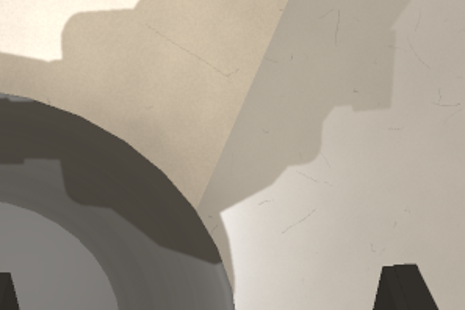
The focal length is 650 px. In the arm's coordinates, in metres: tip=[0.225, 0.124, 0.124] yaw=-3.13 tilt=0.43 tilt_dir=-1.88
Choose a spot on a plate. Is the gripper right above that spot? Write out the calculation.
Plate: pixel (72, 260)
Going straight down, the gripper lands at: (162, 203)
Error right in the image ≈ -0.029 m
Error up in the image ≈ -0.023 m
Image right, in the arm's axes = (cos(yaw), sin(yaw)) = (cos(-3.13), sin(-3.13)) = (-1.000, -0.012)
Image up, in the arm's axes = (-sin(yaw), cos(yaw)) = (0.012, -1.000)
Move = error right × image right + error up × image up = -0.029 × (-1.000, -0.012) + (-0.023) × (0.012, -1.000) = (0.029, 0.023) m
New position = tip + move = (0.225, 0.124) + (0.029, 0.023) = (0.254, 0.147) m
Distance to move = √(0.029² + 0.023²) = 0.037 m
Lined up (within 0.02 m)? 0.037 ≥ 0.02, so no
